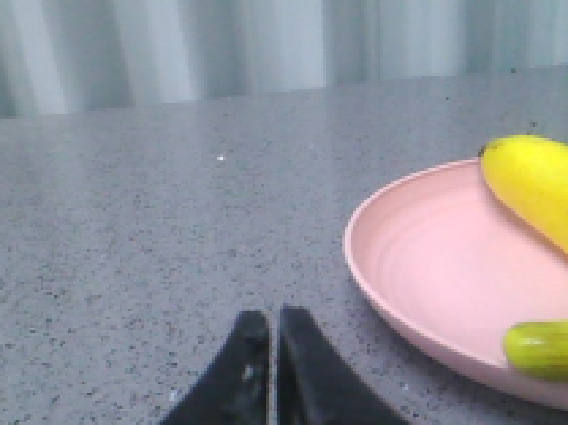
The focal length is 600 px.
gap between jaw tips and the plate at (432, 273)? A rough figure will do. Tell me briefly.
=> 19 cm from the fingertips.
